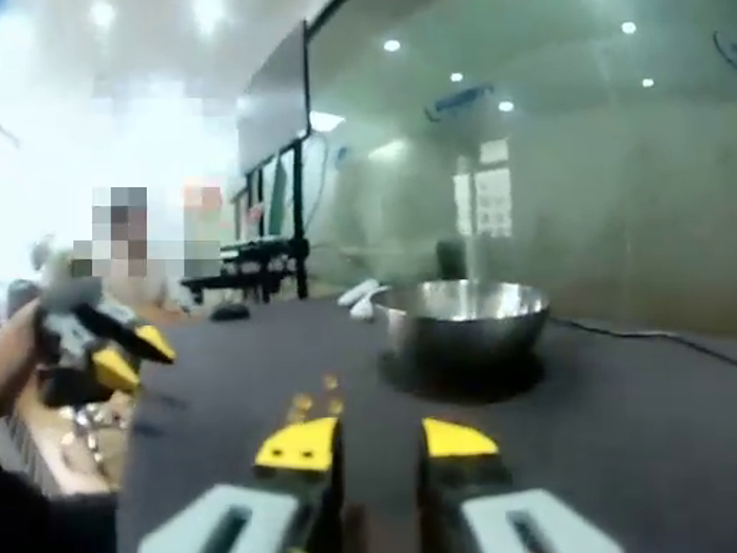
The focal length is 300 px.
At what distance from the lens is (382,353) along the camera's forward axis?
409 millimetres

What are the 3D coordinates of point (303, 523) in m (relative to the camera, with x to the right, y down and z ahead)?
(-0.014, 0.050, 0.045)

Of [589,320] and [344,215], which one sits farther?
[344,215]

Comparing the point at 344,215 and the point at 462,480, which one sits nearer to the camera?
the point at 462,480

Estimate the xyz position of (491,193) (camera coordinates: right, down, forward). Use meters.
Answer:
(0.296, -0.202, 0.670)

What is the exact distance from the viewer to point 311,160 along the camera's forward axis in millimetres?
1487

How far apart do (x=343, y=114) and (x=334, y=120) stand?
7.8 centimetres

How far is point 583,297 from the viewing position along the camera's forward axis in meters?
0.502

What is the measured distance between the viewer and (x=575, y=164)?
0.472 m

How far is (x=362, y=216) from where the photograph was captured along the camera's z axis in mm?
1157

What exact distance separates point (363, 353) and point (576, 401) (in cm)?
28.1

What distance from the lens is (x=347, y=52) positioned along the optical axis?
3.618 ft

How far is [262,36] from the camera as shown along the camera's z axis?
6.062 ft

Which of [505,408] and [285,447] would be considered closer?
[285,447]

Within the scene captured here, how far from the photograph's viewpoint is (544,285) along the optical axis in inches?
23.00

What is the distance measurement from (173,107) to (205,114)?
0.356 metres

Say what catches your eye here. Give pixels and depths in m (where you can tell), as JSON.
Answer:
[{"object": "bowl", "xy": [461, 323], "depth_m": 0.231}, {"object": "black cable", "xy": [683, 342]}, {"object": "candies", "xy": [307, 401], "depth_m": 0.279}]

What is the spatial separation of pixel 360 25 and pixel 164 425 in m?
1.483
